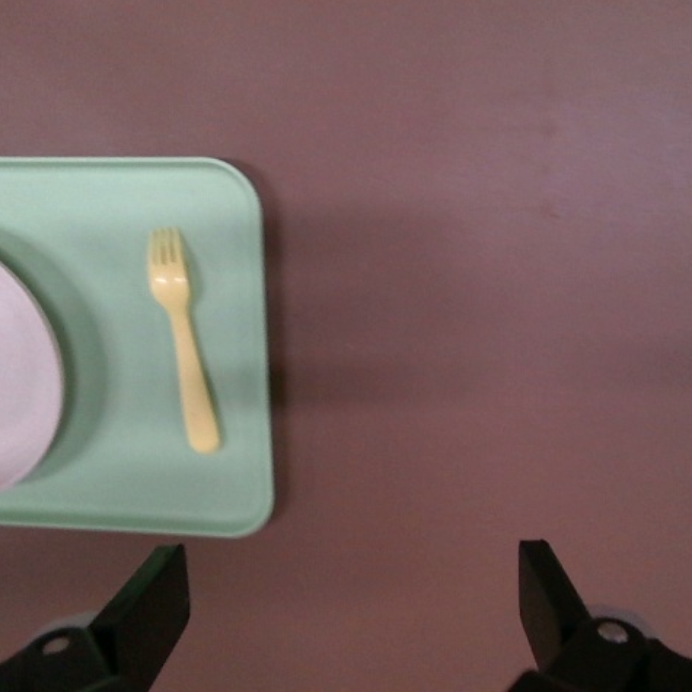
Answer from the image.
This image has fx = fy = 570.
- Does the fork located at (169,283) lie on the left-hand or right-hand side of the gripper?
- left
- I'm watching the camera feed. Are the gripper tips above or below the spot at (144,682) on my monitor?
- above
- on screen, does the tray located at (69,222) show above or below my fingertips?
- above
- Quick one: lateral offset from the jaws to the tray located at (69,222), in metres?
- left 0.201 metres
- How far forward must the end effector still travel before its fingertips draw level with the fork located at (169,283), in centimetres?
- 22.0 centimetres
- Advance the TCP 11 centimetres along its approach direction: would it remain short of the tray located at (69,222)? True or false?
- true
